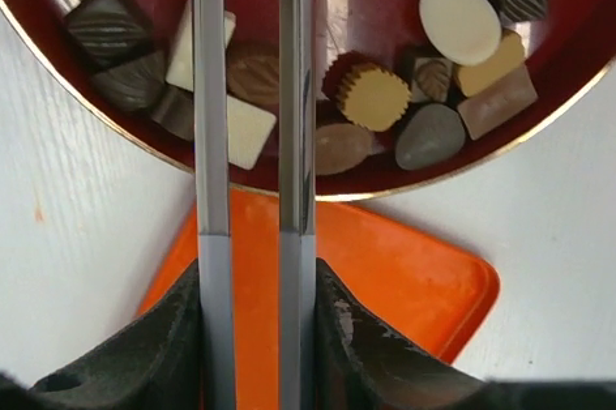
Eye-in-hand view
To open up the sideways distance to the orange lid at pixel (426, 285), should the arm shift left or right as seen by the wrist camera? left
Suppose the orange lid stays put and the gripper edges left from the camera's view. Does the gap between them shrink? no
